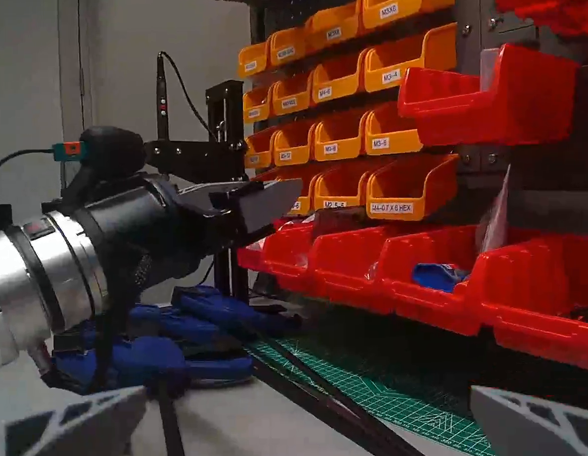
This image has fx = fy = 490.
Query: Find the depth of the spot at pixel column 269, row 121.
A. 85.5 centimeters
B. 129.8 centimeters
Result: A
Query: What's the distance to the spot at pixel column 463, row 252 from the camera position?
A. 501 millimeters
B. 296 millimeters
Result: A
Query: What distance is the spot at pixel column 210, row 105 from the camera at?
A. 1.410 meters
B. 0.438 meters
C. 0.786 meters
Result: C
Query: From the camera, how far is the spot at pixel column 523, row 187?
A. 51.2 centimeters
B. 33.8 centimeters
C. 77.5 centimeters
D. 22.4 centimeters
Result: A
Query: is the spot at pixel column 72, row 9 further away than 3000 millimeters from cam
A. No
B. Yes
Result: A
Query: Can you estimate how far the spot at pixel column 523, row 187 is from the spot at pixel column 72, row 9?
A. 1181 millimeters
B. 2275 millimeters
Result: B
